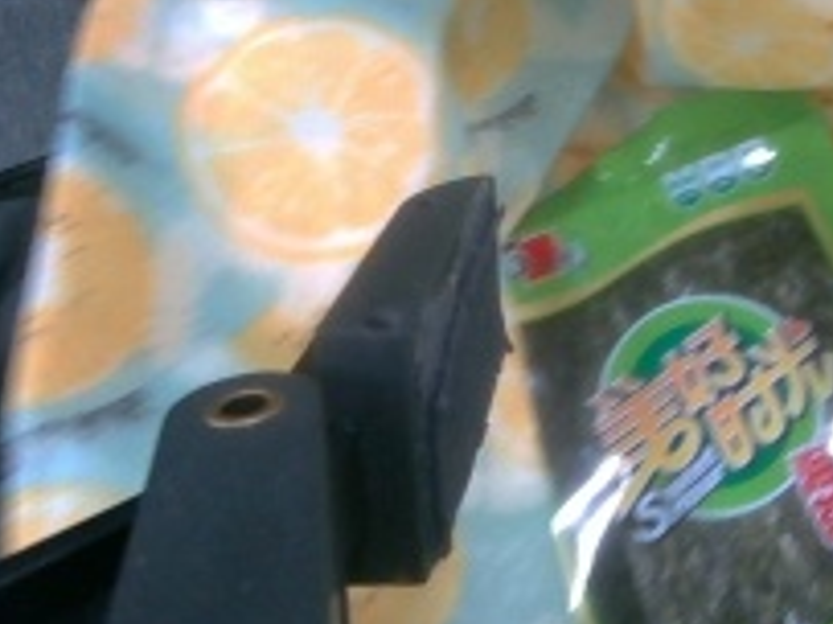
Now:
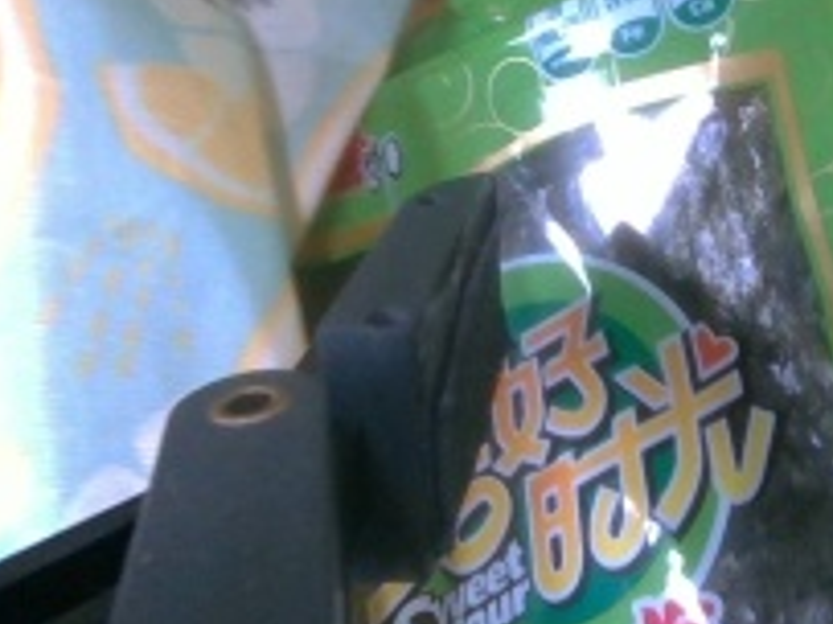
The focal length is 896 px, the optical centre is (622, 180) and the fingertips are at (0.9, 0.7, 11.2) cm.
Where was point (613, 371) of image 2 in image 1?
[745, 349]
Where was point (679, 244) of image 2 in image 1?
[762, 283]
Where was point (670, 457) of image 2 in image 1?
[788, 383]
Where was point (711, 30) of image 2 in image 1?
[766, 181]
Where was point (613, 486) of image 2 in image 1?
[760, 403]
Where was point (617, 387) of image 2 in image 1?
[749, 357]
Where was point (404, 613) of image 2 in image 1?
[642, 502]
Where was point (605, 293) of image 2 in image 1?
[730, 312]
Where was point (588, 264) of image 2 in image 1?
[716, 299]
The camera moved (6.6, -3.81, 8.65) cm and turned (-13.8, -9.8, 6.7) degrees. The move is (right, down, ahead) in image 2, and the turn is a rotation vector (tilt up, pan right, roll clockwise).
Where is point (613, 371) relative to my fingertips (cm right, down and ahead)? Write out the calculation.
Match in image 1: (745, 349)
Lens distortion: small
Corrected for the turn = (745, 349) rotated by (13.8, 9.8, -6.7) degrees = (911, 108)
Parallax in x = 911 − 613 = 298 px
Pixels from centre = 911 − 622 = 289 px
Depth = (focal length × move right − pixels from centre × move ahead) / parallax = (896 × 6.6 − 289 × 8.65) / 298 = (5913.6 − 2499.85) / 298 = 3413.75 / 298 = 11.5 cm
Right of the camera = (x − centre x) × depth / focal length = (613 − 622) × 11.5 / 896 = -0.1 cm
Down from the camera = (y − centre y) × depth / focal length = (371 − 180) × 11.5 / 896 = 2.5 cm
Offset = (right, down, depth) − fingertips = (-0.1, 2.5, 11.5) − (0.9, 0.7, 11.2) = (-1.0, 1.8, 0.3) cm
Between the fingers? maybe
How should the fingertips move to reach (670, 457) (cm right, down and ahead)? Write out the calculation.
Match in image 1: (788, 383)
Lens distortion: small
Corrected for the turn = (788, 383) rotated by (13.8, 9.8, -6.7) degrees = (959, 138)
Parallax in y = 138 − 457 = -319 px
Pixels from centre = 138 − 180 = -42 px
Depth = (focal length × move down − pixels from centre × move ahead) / parallax = (896 × (-3.81) − (-42) × 8.65) / (-319) = (-3413.76 − (-363.3)) / (-319) = -3050.46 / (-319) = 9.6 cm
Right of the camera = (x − centre x) × depth / focal length = (670 − 622) × 9.6 / 896 = 0.5 cm
Down from the camera = (y − centre y) × depth / focal length = (457 − 180) × 9.6 / 896 = 3.0 cm
Offset = (right, down, depth) − fingertips = (0.5, 3.0, 9.6) − (0.9, 0.7, 11.2) = (-0.4, 2.3, -1.6) cm
Between the fingers? maybe
